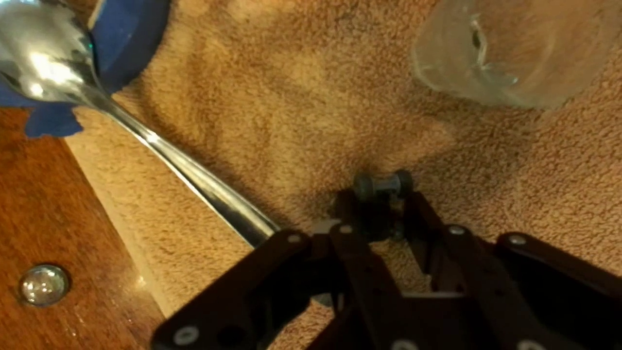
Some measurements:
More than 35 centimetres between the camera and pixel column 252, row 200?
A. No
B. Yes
A. No
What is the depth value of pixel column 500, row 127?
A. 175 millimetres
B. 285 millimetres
A. 175 millimetres
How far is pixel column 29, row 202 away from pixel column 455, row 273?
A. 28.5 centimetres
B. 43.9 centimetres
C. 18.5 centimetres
C. 18.5 centimetres
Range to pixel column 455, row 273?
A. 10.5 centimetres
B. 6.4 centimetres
A. 10.5 centimetres
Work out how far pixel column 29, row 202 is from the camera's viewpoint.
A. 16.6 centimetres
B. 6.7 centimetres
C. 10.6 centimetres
A. 16.6 centimetres
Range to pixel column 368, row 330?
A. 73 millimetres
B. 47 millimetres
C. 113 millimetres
A. 73 millimetres
